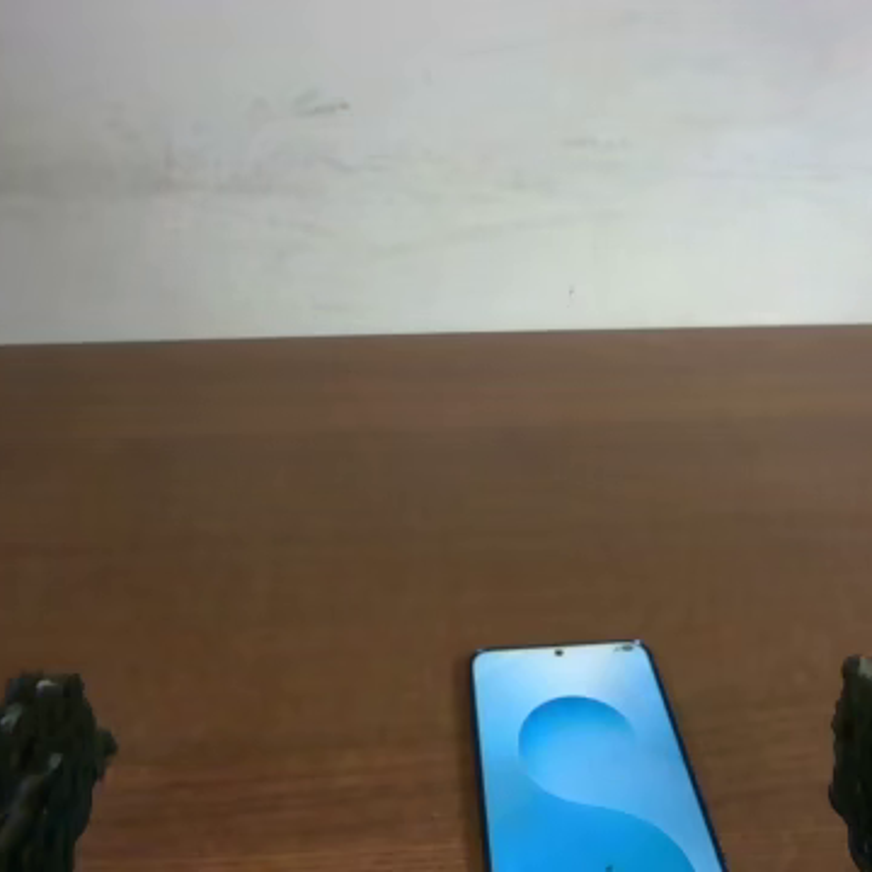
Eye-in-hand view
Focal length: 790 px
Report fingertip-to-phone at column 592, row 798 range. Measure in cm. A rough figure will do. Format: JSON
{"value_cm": 20}
